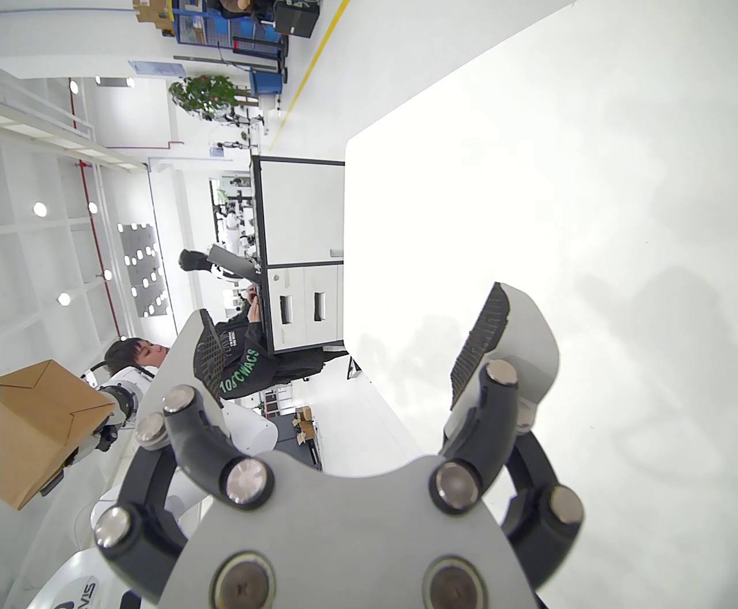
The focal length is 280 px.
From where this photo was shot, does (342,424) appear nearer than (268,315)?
No

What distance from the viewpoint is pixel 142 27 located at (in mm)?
3343

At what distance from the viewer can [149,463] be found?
0.230 feet

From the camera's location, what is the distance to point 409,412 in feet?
1.73

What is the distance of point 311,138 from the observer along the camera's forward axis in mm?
3333

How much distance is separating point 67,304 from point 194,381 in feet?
22.56

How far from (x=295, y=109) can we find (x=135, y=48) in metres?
2.27

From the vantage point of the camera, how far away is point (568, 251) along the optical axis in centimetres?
24.1

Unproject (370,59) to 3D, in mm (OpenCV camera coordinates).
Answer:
(115, -1691, 1922)

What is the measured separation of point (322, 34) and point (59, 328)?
6.11 metres

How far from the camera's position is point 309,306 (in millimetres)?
1095

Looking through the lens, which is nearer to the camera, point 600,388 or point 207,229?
point 600,388

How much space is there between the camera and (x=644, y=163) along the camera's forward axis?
0.18 metres

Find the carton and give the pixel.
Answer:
[40,421]

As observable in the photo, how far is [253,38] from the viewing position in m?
3.74

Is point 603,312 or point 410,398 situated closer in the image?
point 603,312

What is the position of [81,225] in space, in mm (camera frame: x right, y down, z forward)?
(-5122, -1258, 4934)

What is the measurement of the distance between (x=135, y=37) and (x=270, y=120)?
210.0 cm
